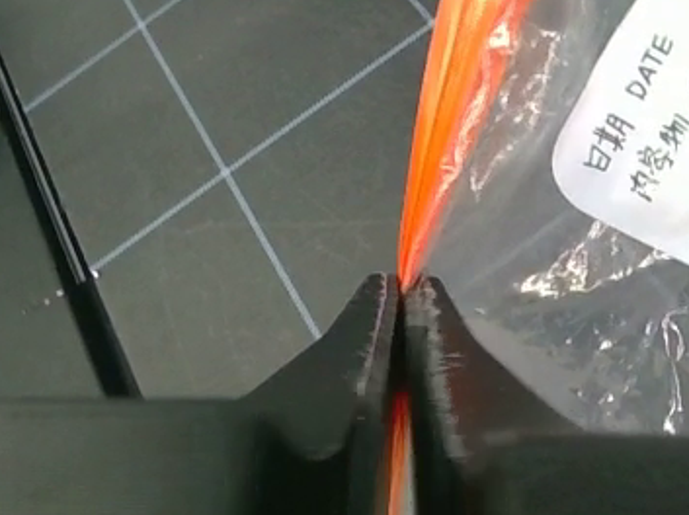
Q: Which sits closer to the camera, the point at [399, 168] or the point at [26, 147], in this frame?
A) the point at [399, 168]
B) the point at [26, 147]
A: A
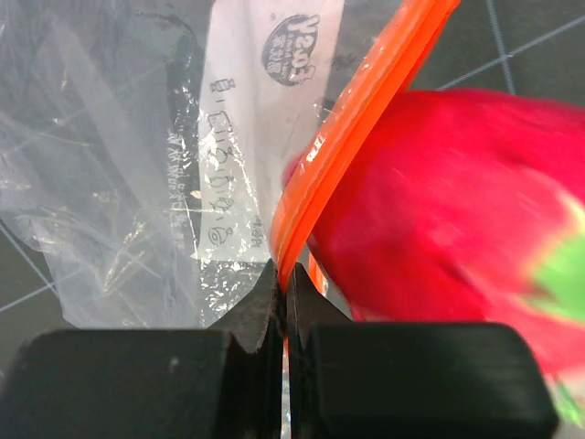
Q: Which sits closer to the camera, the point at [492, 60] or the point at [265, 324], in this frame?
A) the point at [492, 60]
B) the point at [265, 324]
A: B
